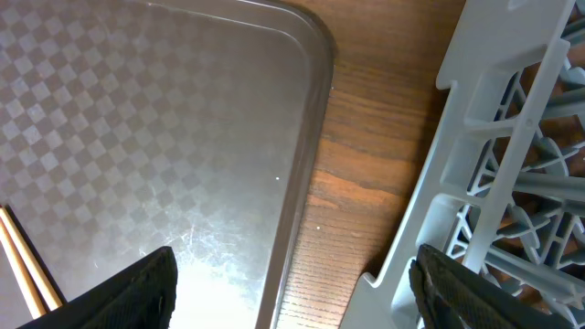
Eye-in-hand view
The chopstick at pixel (39, 278): offset from the fingertips, in the hand frame? I need it in cm. Format: JSON Count right and down and forward as positive.
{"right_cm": -20.0, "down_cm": 10.9, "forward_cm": 10.2}

